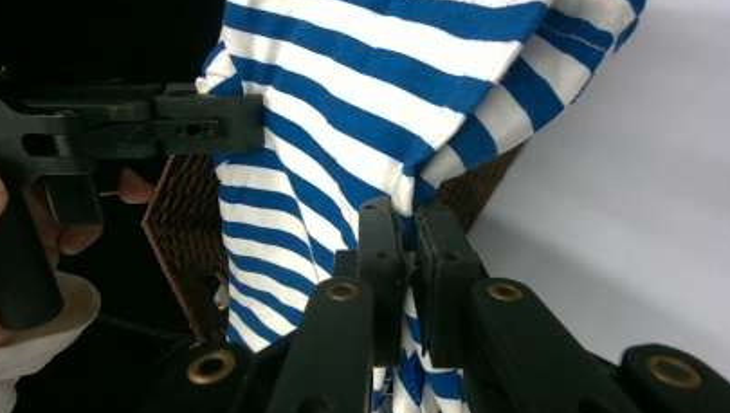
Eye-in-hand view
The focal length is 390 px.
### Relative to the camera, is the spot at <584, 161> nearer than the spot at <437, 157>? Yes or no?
no

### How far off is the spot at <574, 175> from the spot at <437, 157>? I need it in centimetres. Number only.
20.1

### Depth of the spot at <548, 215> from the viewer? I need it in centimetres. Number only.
26.8

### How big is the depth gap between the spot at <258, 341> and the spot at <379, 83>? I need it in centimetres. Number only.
8.0

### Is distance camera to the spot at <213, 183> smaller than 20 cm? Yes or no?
no

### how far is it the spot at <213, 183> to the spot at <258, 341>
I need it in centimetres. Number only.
27.5

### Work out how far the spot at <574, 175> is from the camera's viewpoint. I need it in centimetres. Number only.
26.1

